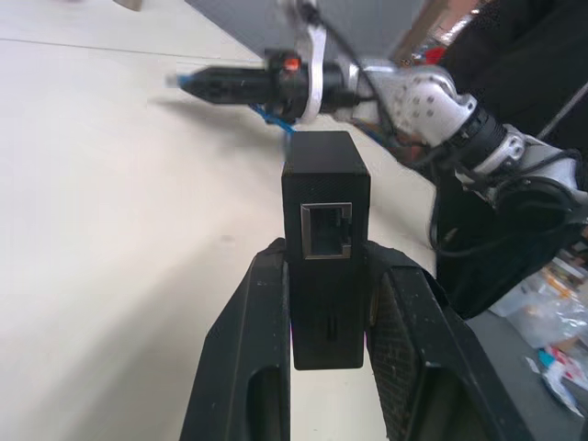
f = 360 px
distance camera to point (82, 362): 0.131m
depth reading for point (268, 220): 0.268m
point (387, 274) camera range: 0.078m
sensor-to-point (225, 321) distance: 0.067m
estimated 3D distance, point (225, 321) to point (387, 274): 0.035m
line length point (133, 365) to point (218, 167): 0.176m
